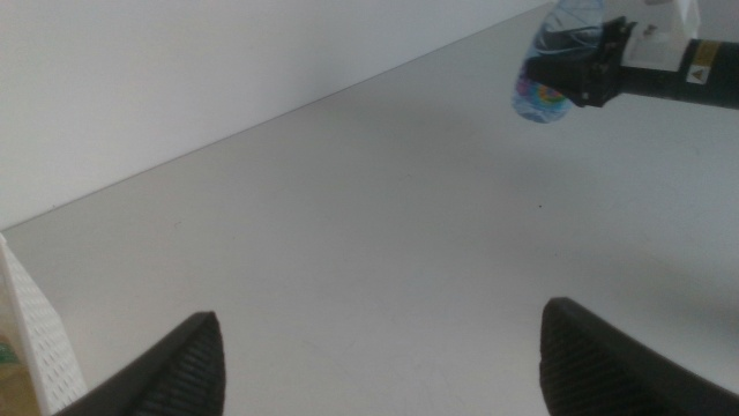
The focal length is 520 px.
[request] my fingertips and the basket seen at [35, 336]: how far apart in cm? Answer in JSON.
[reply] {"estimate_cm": 37.1}
